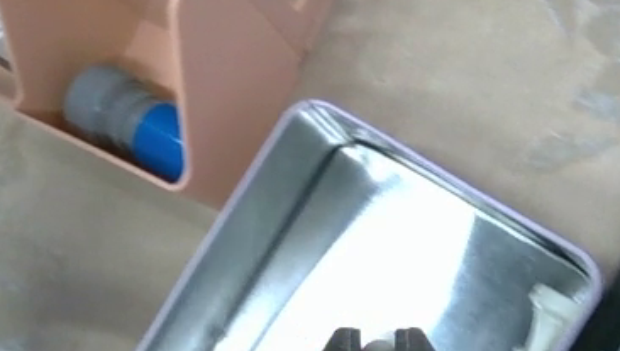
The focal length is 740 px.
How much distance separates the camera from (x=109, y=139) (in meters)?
0.301

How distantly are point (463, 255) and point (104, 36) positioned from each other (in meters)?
0.173

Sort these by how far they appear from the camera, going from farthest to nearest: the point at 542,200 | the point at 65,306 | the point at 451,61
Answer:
the point at 65,306
the point at 451,61
the point at 542,200

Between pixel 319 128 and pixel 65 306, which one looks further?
pixel 65 306

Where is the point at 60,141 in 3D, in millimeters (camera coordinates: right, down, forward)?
(-109, -14, 342)

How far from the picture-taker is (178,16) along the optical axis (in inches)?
9.08

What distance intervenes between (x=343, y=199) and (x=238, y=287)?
2.04 inches

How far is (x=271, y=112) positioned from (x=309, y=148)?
35 millimetres

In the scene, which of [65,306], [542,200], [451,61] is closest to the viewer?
[542,200]

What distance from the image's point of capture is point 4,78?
12.32 inches

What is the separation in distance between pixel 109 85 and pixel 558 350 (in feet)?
0.638

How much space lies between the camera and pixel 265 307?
0.283m

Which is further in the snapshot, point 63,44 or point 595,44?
point 63,44

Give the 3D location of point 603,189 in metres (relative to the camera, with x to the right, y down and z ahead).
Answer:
(0.104, 0.004, 0.254)

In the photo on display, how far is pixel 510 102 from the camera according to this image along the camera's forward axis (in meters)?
0.274

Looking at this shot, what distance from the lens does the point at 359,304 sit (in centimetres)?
27.2

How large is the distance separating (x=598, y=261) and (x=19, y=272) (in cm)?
24.3

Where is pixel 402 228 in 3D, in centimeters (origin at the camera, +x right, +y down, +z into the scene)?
(3.5, 2.0, 27.3)

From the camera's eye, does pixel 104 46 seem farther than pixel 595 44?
Yes

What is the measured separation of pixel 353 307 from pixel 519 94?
0.101 m

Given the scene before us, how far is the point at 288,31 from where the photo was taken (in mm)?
288

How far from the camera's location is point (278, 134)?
24.8 cm

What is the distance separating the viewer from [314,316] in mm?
277
